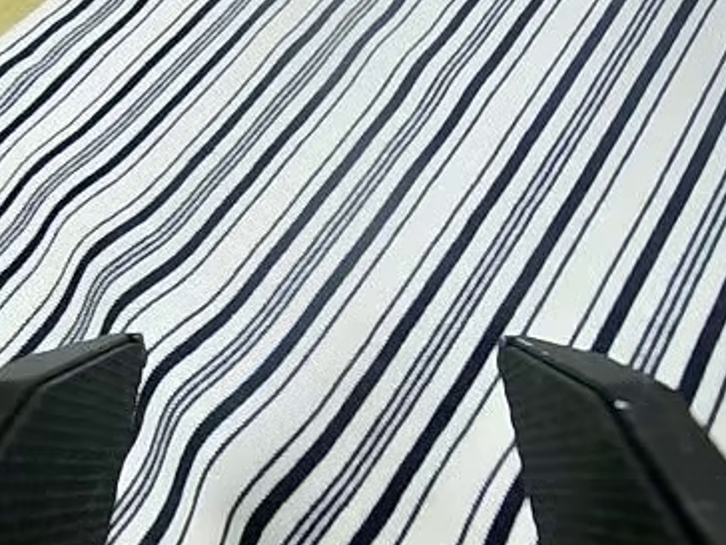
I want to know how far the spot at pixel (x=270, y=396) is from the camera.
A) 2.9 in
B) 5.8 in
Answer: B) 5.8 in
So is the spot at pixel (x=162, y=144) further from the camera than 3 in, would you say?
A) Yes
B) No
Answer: A) Yes
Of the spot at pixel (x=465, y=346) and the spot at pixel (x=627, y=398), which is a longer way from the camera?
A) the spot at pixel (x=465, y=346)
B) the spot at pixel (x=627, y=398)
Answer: A) the spot at pixel (x=465, y=346)
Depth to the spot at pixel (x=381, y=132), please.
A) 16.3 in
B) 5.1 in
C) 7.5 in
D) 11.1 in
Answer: C) 7.5 in
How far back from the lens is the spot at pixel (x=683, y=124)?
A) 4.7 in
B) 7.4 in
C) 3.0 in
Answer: B) 7.4 in
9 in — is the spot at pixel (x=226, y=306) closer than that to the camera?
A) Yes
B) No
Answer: A) Yes
